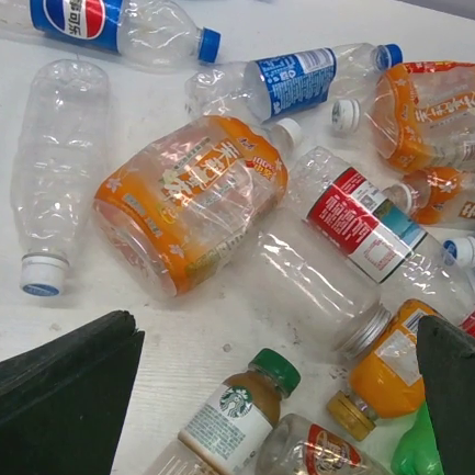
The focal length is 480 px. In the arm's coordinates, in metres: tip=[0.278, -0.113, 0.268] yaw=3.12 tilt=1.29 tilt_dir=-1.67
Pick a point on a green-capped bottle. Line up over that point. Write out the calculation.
Green-capped bottle: pixel (240, 411)
Where the gripper would land: (212, 402)
Error right in the picture ≈ 0.019 m
Error up in the picture ≈ -0.007 m
Picture right, in the arm's axes = (cos(yaw), sin(yaw)) = (cos(3.12), sin(3.12)) = (-1.000, 0.022)
Picture up, in the arm's axes = (-sin(yaw), cos(yaw)) = (-0.022, -1.000)
Move = error right · picture right + error up · picture up = 0.019 · (-1.000, 0.022) + (-0.007) · (-0.022, -1.000) = (-0.019, 0.007) m
Target = tip + move = (0.278, -0.113) + (-0.019, 0.007) = (0.259, -0.106) m
Length of the move = √((-0.019)² + 0.007²) = 0.02025 m
Lined up already (within 0.02 m)? 0.02025 ≥ 0.02, so no
